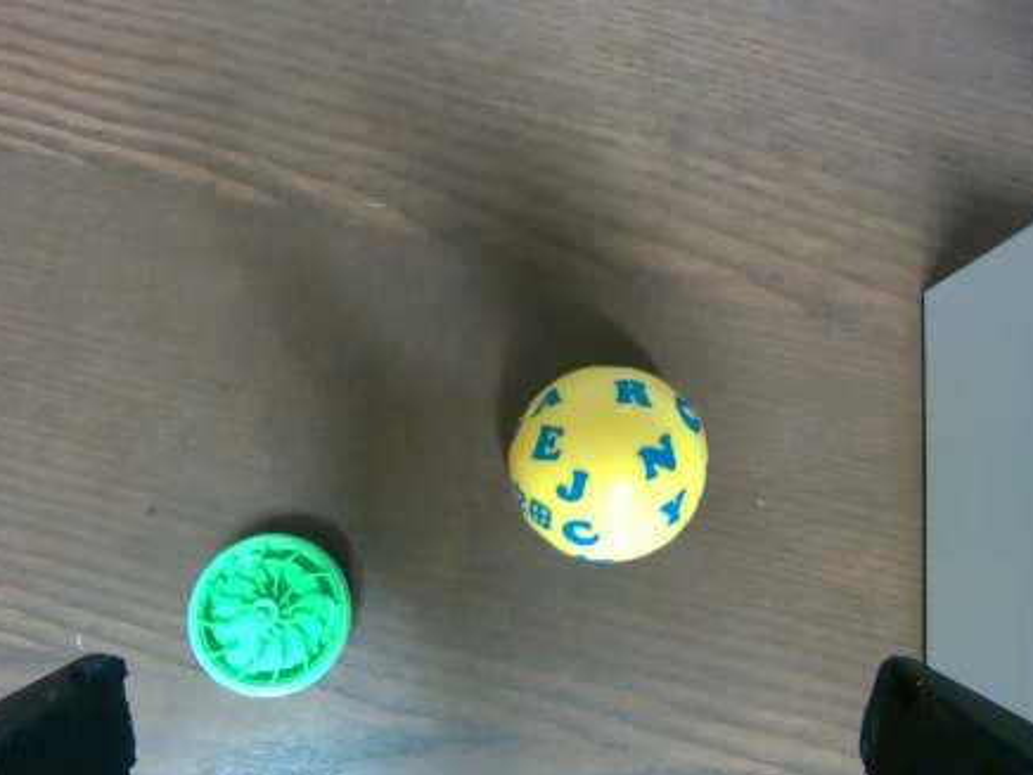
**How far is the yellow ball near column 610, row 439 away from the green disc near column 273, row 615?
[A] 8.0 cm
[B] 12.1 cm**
[B]

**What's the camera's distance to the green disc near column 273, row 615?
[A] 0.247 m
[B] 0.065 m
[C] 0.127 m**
[A]

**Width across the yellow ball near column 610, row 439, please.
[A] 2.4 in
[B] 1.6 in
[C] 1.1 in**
[A]

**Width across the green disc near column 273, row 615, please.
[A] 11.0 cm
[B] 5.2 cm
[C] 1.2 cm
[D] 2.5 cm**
[B]

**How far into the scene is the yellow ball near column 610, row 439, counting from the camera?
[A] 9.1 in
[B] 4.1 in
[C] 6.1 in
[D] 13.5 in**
[A]

